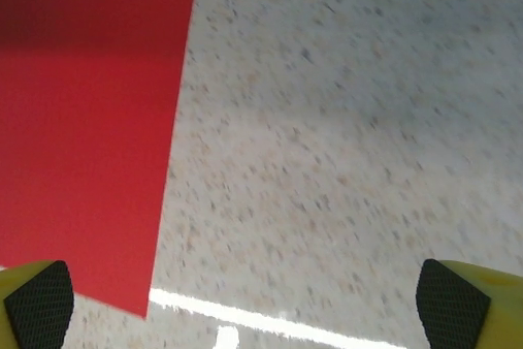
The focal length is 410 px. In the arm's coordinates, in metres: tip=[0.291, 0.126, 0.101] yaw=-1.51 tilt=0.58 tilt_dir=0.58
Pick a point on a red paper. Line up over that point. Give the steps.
Red paper: at (53, 54)
Going straight down, the gripper lands at: (307, 214)
Gap right in the image ≈ -0.141 m
Gap up in the image ≈ 0.083 m
Image right, in the arm's axes = (cos(yaw), sin(yaw)) = (cos(-1.51), sin(-1.51)) = (0.061, -0.998)
Image up, in the arm's axes = (-sin(yaw), cos(yaw)) = (0.998, 0.061)
Move = gap right · image right + gap up · image up = -0.141 · (0.061, -0.998) + 0.083 · (0.998, 0.061) = (0.074, 0.146) m
Goal = tip + move = (0.291, 0.126) + (0.074, 0.146) = (0.365, 0.272) m
Length of the move = √(0.074² + 0.146²) = 0.164 m
Lined up before the move (within 0.02 m)? 0.164 ≥ 0.02, so no
